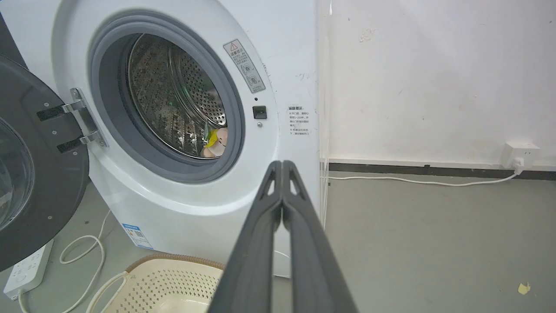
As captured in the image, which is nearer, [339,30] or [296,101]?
[296,101]

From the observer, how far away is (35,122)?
396 mm

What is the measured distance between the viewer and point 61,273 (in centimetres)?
68.4

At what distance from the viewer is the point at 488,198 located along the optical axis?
72.3 centimetres

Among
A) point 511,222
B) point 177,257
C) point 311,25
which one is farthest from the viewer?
point 511,222

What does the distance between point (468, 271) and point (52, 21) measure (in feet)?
3.54

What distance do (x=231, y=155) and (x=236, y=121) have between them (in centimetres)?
7.7

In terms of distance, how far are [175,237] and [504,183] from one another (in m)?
1.18

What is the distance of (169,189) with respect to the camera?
1.734 ft

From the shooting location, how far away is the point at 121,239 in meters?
0.78

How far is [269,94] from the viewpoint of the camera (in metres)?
0.34

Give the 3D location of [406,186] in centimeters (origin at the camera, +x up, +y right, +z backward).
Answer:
(-12.6, 51.9, -83.3)

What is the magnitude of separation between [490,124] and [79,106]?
3.974ft

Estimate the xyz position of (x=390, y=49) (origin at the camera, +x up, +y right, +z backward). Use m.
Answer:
(0.345, 0.378, -0.686)

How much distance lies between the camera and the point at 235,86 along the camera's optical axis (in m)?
0.35

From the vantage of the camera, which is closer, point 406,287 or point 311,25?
point 311,25

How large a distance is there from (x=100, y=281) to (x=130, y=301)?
24.3cm

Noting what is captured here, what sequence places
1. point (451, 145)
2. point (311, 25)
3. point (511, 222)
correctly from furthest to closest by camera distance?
point (451, 145) > point (511, 222) > point (311, 25)

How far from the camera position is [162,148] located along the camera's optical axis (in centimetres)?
55.9

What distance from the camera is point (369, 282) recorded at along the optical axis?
555 millimetres

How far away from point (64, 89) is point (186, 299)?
0.58 meters

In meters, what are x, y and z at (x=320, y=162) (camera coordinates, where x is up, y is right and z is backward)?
(-0.013, 0.076, -0.361)

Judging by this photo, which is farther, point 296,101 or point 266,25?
point 296,101
